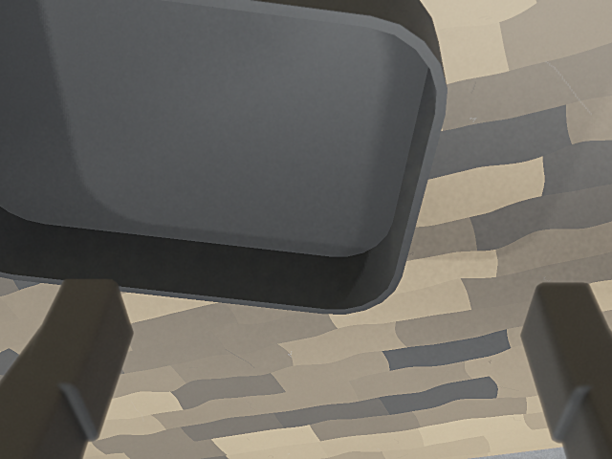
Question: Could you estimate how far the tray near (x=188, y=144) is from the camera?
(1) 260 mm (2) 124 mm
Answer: (1)

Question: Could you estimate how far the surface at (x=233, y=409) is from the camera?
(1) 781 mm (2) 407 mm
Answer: (2)

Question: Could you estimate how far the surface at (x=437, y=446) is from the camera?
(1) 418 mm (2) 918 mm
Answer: (1)

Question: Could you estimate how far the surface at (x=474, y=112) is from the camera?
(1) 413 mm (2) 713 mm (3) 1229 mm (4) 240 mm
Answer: (4)

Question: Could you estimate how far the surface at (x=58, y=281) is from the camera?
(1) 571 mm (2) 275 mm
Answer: (2)

